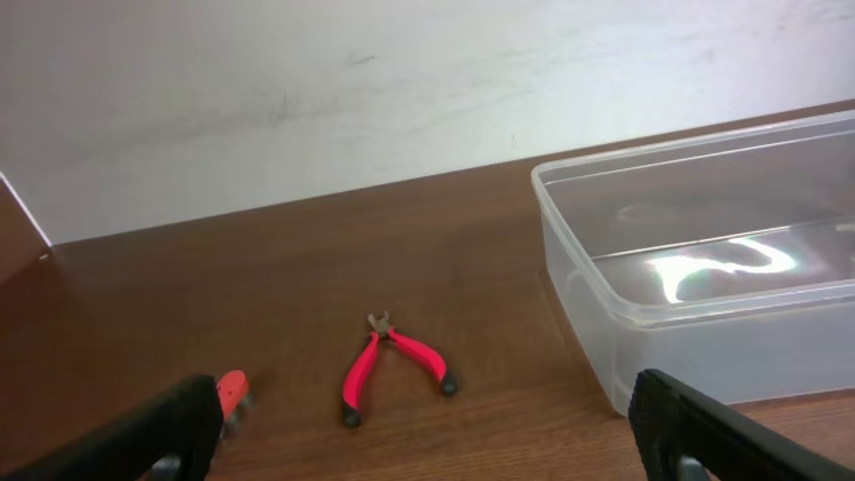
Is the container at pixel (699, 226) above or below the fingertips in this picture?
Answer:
above
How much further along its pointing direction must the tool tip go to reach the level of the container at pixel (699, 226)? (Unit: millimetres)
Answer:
281 millimetres
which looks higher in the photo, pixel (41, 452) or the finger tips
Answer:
the finger tips
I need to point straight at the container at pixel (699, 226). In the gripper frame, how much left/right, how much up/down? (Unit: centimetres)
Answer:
24.2 centimetres right, then 8.5 centimetres down
